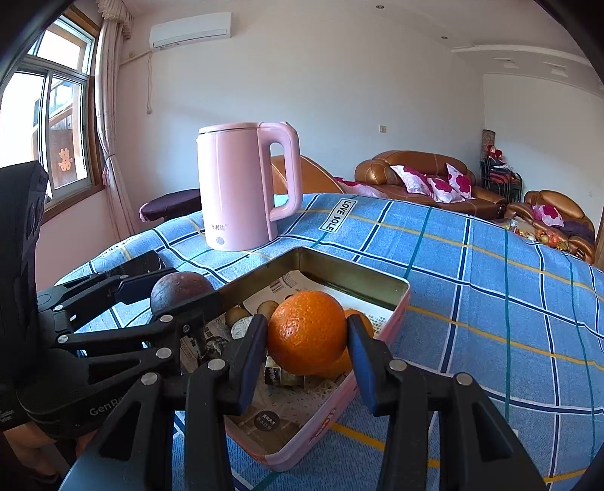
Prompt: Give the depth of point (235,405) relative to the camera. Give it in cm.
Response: 6.1 centimeters, roughly.

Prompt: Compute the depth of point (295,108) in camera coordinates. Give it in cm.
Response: About 195.1 centimeters from the camera.

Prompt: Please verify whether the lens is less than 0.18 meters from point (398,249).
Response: Nope.

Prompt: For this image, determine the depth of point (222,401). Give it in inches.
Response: I'd say 2.4 inches.

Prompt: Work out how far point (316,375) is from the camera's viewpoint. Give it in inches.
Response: Depth: 6.9 inches.

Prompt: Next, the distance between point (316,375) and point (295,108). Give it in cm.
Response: Around 239.7 centimeters.

